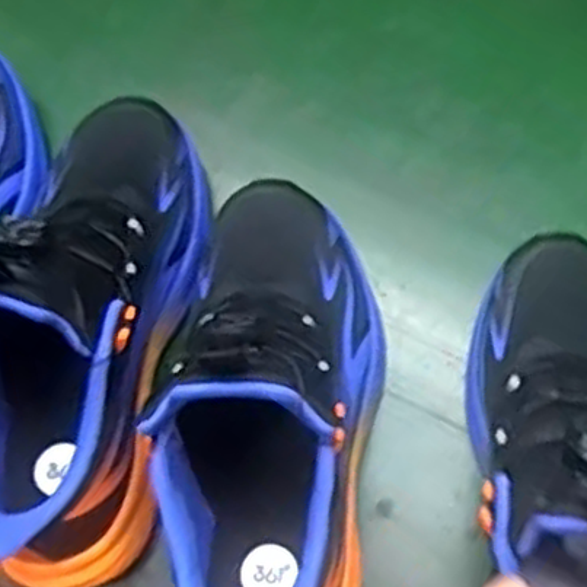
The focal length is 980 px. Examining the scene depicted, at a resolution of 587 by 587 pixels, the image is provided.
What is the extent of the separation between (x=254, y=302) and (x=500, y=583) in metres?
0.179

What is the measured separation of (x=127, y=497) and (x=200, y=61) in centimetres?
29.4

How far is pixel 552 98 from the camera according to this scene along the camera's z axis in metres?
0.591

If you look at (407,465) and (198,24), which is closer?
(407,465)

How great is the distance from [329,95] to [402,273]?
0.131 m

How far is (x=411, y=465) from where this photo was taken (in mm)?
509

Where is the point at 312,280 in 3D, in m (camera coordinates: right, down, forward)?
(0.010, -0.006, 0.495)

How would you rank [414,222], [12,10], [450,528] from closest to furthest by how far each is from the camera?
[450,528], [414,222], [12,10]

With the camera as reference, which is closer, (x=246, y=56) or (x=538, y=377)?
(x=538, y=377)

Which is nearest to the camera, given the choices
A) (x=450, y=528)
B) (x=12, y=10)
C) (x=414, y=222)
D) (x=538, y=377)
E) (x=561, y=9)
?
(x=538, y=377)

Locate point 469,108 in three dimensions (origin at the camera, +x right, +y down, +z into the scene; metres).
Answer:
(0.107, -0.112, 0.597)

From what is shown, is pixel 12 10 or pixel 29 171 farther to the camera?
pixel 12 10

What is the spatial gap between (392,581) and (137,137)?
270 mm

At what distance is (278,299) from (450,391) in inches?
4.44

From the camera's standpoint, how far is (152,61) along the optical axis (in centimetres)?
65.0

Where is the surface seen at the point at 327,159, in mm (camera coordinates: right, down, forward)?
(20, -79, 582)

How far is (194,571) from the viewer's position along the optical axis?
420 millimetres

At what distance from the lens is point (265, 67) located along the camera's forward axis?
2.048 feet

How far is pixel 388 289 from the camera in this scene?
1.790 feet

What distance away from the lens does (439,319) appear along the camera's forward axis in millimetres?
540

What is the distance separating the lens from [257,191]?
522 millimetres

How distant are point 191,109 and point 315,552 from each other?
0.310 metres

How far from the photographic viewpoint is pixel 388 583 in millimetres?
493
